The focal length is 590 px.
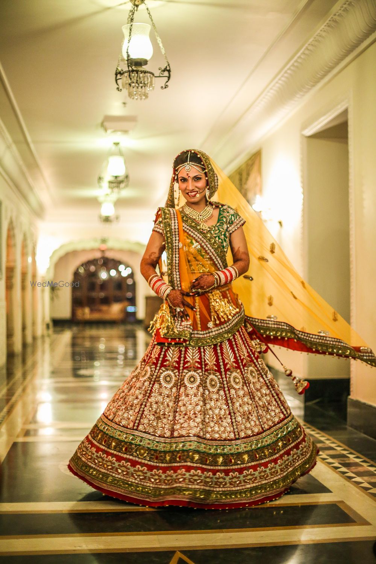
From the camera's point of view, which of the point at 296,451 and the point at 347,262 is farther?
the point at 347,262

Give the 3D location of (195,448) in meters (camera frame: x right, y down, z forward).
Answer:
(0.04, 0.87, 3.07)

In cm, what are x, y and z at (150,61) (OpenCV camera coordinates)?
(-41, -243, 647)

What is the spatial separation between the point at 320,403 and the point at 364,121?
305cm

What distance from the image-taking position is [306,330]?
3645 mm

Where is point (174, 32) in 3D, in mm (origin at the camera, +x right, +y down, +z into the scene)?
(-130, -2429, 5715)

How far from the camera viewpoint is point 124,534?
2793 mm

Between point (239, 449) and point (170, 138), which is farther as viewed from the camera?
point (170, 138)

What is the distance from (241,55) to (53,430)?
4270 mm

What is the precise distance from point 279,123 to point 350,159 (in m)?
2.51

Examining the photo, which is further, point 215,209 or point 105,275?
point 105,275

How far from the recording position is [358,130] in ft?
17.3

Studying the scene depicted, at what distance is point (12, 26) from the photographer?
552cm

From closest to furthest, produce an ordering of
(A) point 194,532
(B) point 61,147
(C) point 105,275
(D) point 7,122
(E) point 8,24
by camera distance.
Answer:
(A) point 194,532 < (E) point 8,24 < (D) point 7,122 < (B) point 61,147 < (C) point 105,275

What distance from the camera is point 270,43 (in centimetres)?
596

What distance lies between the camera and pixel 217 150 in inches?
401

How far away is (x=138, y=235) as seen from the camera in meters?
19.7

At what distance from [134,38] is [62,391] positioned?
4327 mm

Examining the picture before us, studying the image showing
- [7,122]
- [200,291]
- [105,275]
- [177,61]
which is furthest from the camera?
[105,275]

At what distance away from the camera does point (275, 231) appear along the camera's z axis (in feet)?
26.5

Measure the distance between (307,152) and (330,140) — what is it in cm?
30

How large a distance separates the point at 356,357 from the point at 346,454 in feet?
3.81

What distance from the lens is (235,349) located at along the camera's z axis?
11.1 feet
